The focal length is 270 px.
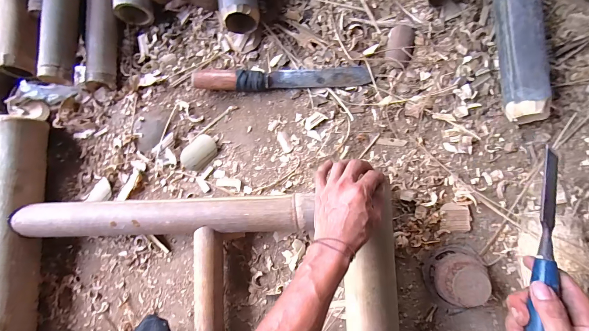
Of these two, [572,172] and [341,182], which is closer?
[341,182]

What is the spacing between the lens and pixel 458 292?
40.7 centimetres

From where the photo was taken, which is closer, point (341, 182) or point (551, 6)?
point (341, 182)

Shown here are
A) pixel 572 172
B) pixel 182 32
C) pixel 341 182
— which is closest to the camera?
pixel 341 182

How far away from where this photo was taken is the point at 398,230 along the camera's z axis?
477 mm

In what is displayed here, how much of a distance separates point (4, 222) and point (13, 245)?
0.041 metres

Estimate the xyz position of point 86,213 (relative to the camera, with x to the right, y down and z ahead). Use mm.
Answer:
(-343, 80, 452)

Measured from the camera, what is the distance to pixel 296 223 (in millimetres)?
427

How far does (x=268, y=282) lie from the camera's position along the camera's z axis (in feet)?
1.576

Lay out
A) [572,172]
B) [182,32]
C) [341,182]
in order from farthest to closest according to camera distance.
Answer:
[182,32] > [572,172] > [341,182]

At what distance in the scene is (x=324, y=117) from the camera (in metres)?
0.509

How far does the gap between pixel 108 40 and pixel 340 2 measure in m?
0.448

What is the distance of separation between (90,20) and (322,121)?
18.50 inches

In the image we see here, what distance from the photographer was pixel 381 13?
0.522 m

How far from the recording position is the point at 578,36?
481mm

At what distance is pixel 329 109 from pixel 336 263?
0.298 meters

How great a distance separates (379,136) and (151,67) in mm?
459

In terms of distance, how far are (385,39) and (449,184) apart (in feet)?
0.956

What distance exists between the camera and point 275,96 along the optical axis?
1.716 ft

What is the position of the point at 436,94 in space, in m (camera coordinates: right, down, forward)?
(0.258, -0.130, 0.500)

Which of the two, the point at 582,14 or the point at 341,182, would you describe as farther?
the point at 582,14

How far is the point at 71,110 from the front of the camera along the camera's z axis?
1.725 ft

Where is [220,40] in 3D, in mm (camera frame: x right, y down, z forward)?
(-145, -245, 537)
